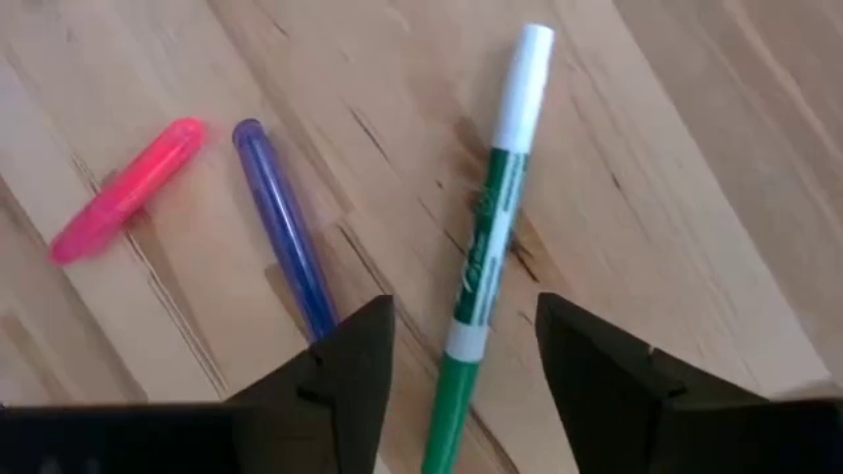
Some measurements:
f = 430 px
1. Which half, top or bottom, does the red marker near (121, 198) occupy after the frame is given a three-quarter turn anticlockwise?
top
2. If the photo is revealed on screen with an upward wipe, which of the red marker near (121, 198) or the green-and-white marker near (531, 59) shows up first?
the red marker
3. Nudge the green-and-white marker near (531, 59) a little leftward in the picture: are the red marker near (121, 198) and the green-and-white marker near (531, 59) then further apart or closer together?
closer together
